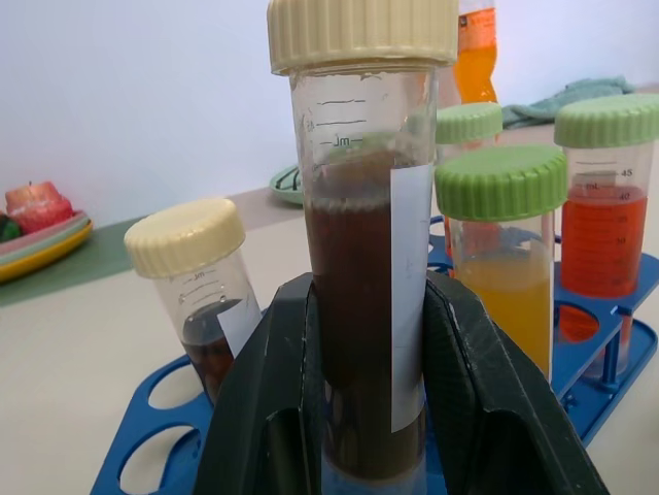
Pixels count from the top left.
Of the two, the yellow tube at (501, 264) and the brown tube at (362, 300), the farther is the yellow tube.
